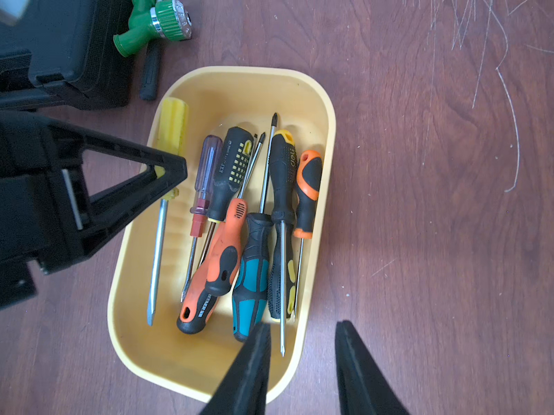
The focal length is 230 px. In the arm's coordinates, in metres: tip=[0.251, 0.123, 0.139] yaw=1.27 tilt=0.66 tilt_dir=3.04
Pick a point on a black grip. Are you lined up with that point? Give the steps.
Black grip: pixel (149, 75)
Spot straight below the gripper: (327, 287)
Gap right in the image ≈ -0.215 m
Gap up in the image ≈ 0.228 m
Image right, in the arm's axes = (cos(yaw), sin(yaw)) = (cos(1.27), sin(1.27)) = (0.296, 0.955)
Image up, in the arm's axes = (-sin(yaw), cos(yaw)) = (-0.955, 0.296)
Move = gap right · image right + gap up · image up = -0.215 · (0.296, 0.955) + 0.228 · (-0.955, 0.296) = (-0.281, -0.138) m
Target = tip + move = (0.251, 0.123) + (-0.281, -0.138) = (-0.030, -0.015) m
Length of the move = √((-0.281)² + (-0.138)²) = 0.313 m
Lined up (within 0.02 m)? 0.313 ≥ 0.02, so no
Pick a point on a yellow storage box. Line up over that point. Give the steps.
Yellow storage box: pixel (328, 118)
Spot straight below the gripper: (327, 287)
Gap right in the image ≈ 0.007 m
Gap up in the image ≈ 0.126 m
Image right, in the arm's axes = (cos(yaw), sin(yaw)) = (cos(1.27), sin(1.27)) = (0.296, 0.955)
Image up, in the arm's axes = (-sin(yaw), cos(yaw)) = (-0.955, 0.296)
Move = gap right · image right + gap up · image up = 0.007 · (0.296, 0.955) + 0.126 · (-0.955, 0.296) = (-0.118, 0.044) m
Target = tip + move = (0.251, 0.123) + (-0.118, 0.044) = (0.133, 0.167) m
Length of the move = √((-0.118)² + 0.044²) = 0.126 m
Already lined up (within 0.02 m)? 0.126 ≥ 0.02, so no
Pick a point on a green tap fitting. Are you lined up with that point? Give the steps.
Green tap fitting: pixel (155, 21)
Spot straight below the gripper: (327, 287)
Gap right in the image ≈ -0.193 m
Gap up in the image ≈ 0.275 m
Image right, in the arm's axes = (cos(yaw), sin(yaw)) = (cos(1.27), sin(1.27)) = (0.296, 0.955)
Image up, in the arm's axes = (-sin(yaw), cos(yaw)) = (-0.955, 0.296)
Move = gap right · image right + gap up · image up = -0.193 · (0.296, 0.955) + 0.275 · (-0.955, 0.296) = (-0.320, -0.103) m
Target = tip + move = (0.251, 0.123) + (-0.320, -0.103) = (-0.069, 0.020) m
Length of the move = √((-0.320)² + (-0.103)²) = 0.336 m
Lined up (within 0.02 m)? 0.336 ≥ 0.02, so no
